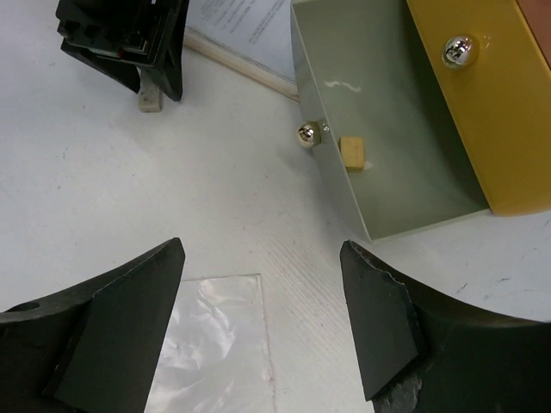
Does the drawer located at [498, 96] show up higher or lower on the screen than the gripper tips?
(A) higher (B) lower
(A) higher
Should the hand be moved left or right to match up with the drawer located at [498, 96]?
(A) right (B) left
(A) right
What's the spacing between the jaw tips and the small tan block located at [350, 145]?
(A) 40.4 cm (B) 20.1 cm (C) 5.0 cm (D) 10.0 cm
(B) 20.1 cm
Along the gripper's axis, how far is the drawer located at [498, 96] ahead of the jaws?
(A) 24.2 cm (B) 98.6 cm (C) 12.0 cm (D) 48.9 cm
(C) 12.0 cm
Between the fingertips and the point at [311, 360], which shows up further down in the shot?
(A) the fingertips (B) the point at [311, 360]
(B) the point at [311, 360]
